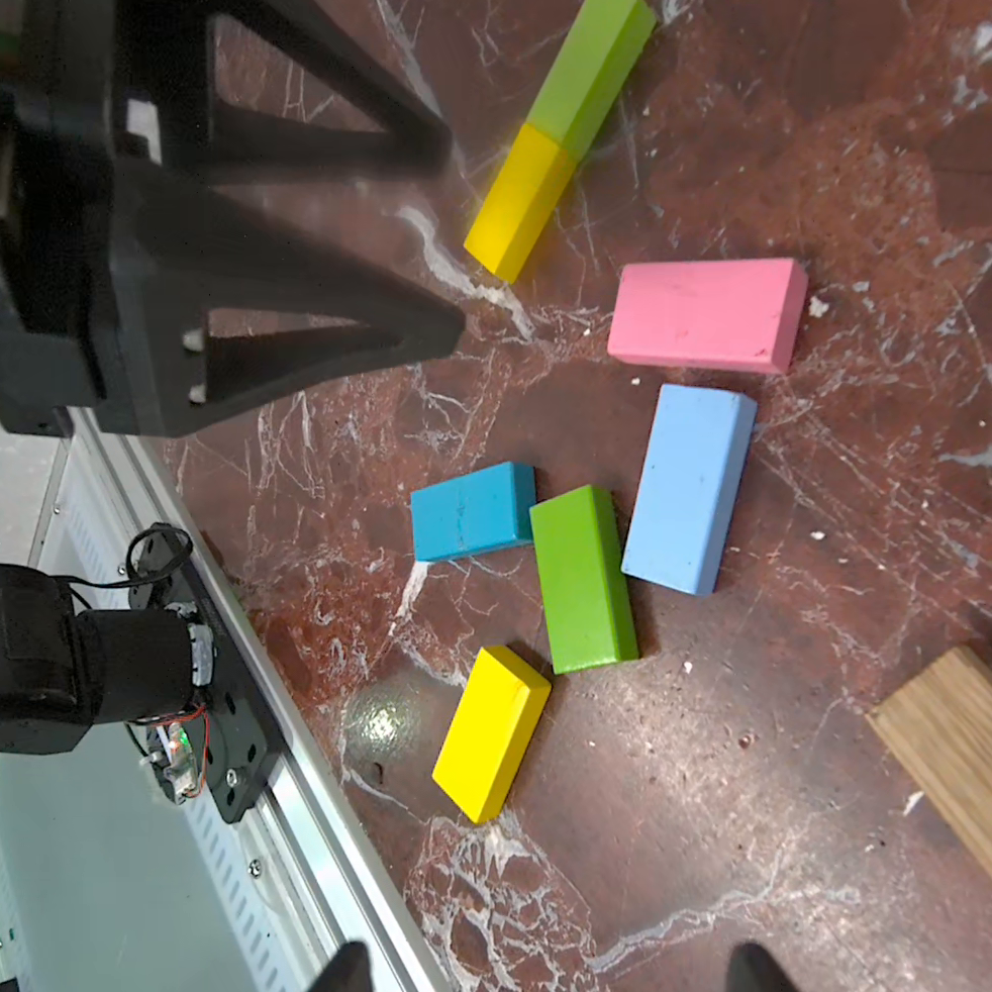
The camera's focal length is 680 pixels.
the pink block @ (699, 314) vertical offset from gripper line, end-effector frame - up by 6.2 cm
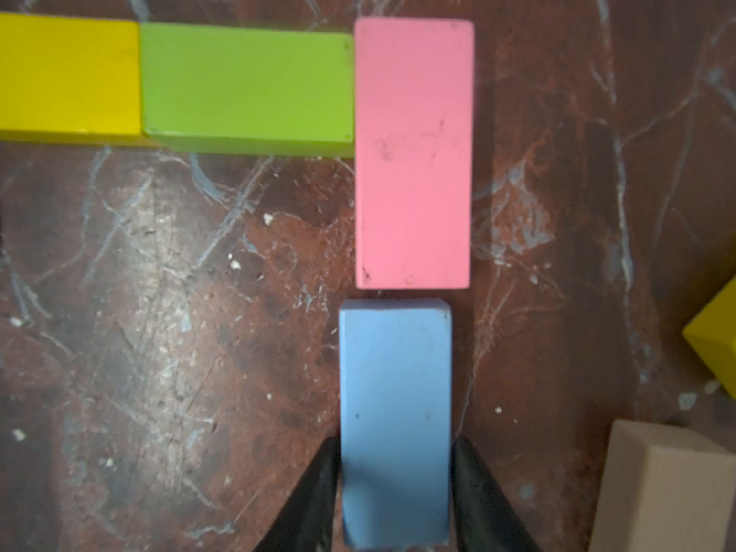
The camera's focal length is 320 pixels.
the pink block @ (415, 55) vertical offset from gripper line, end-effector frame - up by 9.6 cm
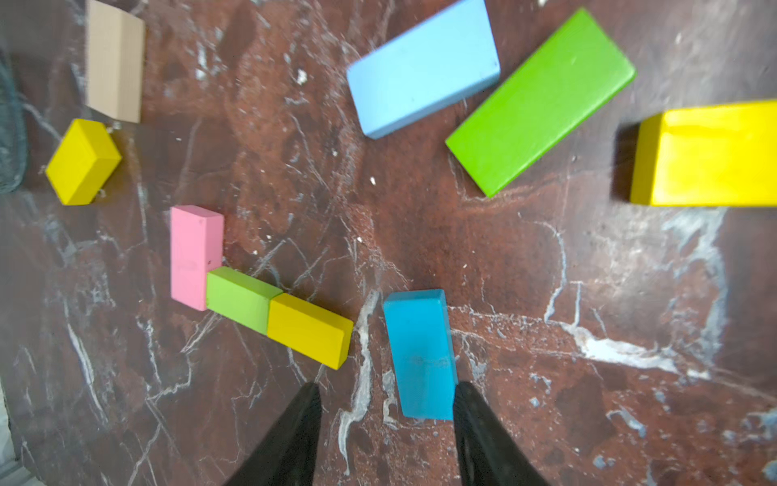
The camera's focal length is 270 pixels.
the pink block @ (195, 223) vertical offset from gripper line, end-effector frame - up by 2.2 cm
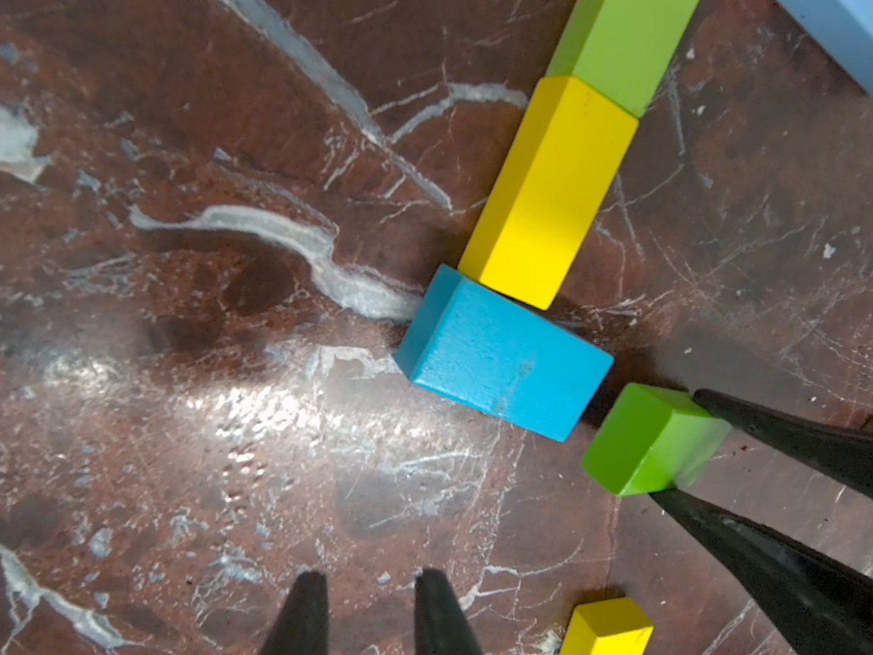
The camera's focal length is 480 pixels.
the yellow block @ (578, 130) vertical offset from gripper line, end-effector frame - up by 7.4 cm
